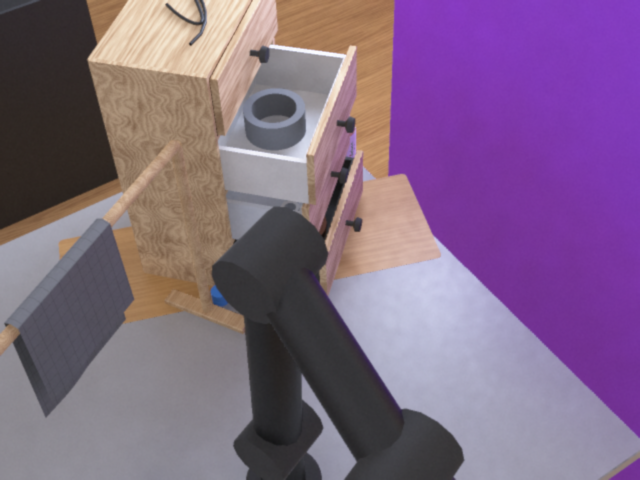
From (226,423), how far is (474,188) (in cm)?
81.9

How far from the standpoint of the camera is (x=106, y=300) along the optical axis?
4.129 ft

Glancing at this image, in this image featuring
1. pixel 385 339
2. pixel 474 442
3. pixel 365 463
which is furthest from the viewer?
pixel 385 339

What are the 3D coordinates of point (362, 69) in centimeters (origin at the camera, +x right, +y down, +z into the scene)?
(15.4, -61.9, 334.3)

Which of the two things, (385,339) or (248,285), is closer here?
(248,285)

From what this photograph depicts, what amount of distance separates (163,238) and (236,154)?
264mm

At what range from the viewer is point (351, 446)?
91.2 centimetres

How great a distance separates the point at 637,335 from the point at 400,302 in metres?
0.467

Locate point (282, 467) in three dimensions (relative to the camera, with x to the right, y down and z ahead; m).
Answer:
(-0.050, 0.302, 1.221)

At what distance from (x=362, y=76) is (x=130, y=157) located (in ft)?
6.439

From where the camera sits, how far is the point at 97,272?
3.995ft

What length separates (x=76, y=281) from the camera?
3.870 feet

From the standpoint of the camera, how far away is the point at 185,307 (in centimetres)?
161.3

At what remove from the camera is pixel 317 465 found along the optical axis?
1.378m

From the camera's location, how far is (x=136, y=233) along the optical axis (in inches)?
63.14

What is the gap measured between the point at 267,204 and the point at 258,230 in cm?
65.2

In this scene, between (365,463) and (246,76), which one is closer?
(365,463)

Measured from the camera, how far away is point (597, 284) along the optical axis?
175.9 cm

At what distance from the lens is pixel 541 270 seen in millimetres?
1905

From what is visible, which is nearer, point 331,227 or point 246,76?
point 246,76

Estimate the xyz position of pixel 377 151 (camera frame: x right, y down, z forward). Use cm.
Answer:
(19.0, -29.3, 304.6)

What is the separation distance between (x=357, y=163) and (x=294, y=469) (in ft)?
2.051

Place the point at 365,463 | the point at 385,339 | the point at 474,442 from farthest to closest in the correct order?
1. the point at 385,339
2. the point at 474,442
3. the point at 365,463
